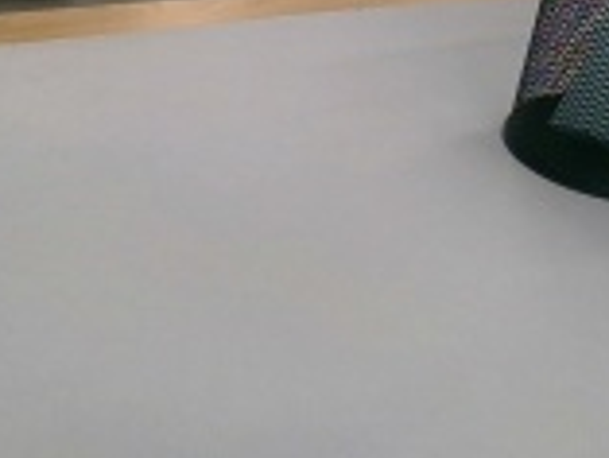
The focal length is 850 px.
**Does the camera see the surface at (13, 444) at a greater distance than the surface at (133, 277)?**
No.

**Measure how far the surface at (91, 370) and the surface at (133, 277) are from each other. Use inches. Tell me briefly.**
About 1.7 inches, straight-line.

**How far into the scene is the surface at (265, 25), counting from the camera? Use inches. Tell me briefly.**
Looks like 18.0 inches.

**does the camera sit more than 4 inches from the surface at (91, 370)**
Yes.

